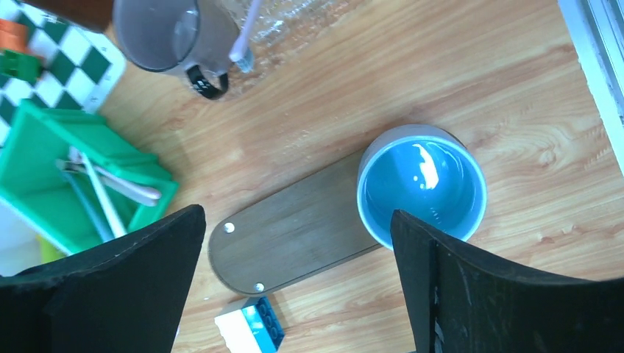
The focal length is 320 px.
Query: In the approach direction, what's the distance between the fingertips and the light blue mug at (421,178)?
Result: around 4.6 in
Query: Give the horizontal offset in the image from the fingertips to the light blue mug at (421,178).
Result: right 4.6 in
